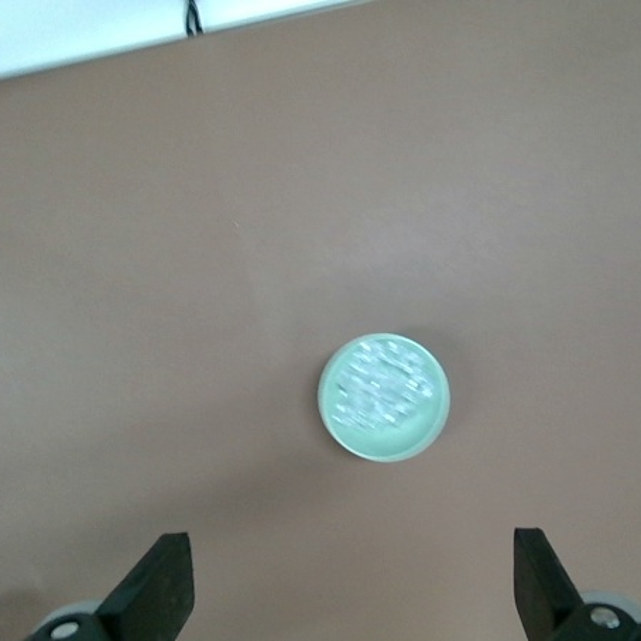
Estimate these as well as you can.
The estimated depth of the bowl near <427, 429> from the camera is 59.3 cm.
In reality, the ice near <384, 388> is 10.7 cm wide.
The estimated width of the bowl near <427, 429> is 14.0 cm.
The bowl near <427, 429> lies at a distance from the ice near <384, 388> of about 6.4 cm.
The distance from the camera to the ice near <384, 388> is 60.5 cm.
